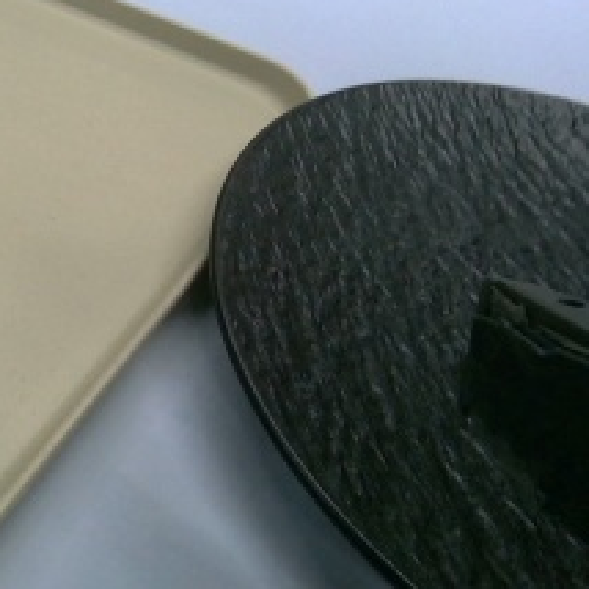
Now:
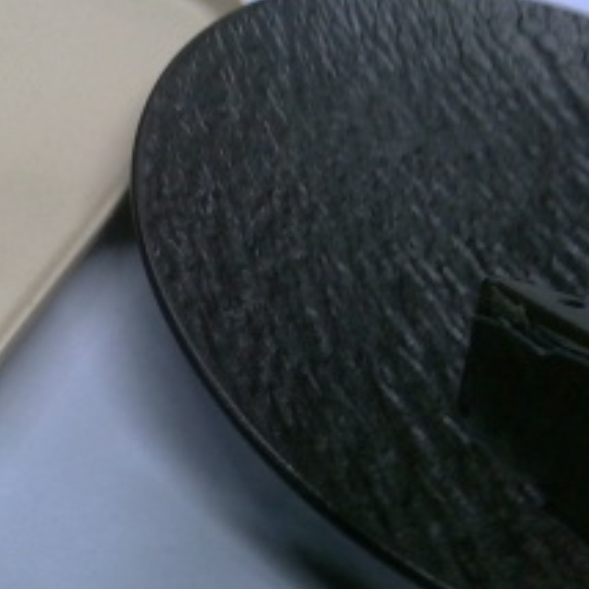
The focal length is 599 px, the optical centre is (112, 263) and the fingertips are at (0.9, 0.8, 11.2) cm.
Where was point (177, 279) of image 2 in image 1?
[253, 349]
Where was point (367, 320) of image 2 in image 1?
[429, 401]
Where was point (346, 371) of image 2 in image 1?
[411, 448]
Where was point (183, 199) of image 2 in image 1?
[256, 275]
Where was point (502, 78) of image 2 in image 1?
[557, 177]
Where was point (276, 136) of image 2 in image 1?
[341, 221]
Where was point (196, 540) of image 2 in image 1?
out of view
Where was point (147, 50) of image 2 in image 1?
[220, 135]
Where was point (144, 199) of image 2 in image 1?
[222, 273]
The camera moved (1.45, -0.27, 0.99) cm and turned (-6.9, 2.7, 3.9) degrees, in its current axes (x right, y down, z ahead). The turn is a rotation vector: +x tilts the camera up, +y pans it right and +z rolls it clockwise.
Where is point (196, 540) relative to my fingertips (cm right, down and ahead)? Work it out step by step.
In image 1: out of view, so can't triangulate
Depth ≈ 12.7 cm
Right of the camera = (x − centre x) × depth / focal length = (196 − 112) × 12.7 / 599 = 1.8 cm
Down from the camera = (y − centre y) × depth / focal length = (540 − 263) × 12.7 / 599 = 5.9 cm
Offset = (right, down, depth) − fingertips = (1.8, 5.9, 12.7) − (0.9, 0.8, 11.2) = (0.9, 5.1, 1.5) cm
Between the fingers? no
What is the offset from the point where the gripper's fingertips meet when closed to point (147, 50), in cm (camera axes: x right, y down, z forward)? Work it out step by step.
In image 1: (220, 135)
Lens distortion: small
Without the rotation = (220, 135) rotated by (6.9, -2.7, -3.9) degrees = (183, 52)
Parallax in x = 183 − 147 = 36 px
Pixels from centre = 183 − 112 = 71 px
Depth = (focal length × move right − pixels from centre × move ahead) / parallax = (599 × 1.45 − 71 × 0.99) / 36 = (868.55 − 70.29) / 36 = 798.26 / 36 = 22.2 cm
Right of the camera = (x − centre x) × depth / focal length = (147 − 112) × 22.2 / 599 = 1.3 cm
Down from the camera = (y − centre y) × depth / focal length = (50 − 263) × 22.2 / 599 = -7.9 cm
Offset = (right, down, depth) − fingertips = (1.3, -7.9, 22.2) − (0.9, 0.8, 11.2) = (0.4, -8.7, 11.0) cm
Between the fingers? no
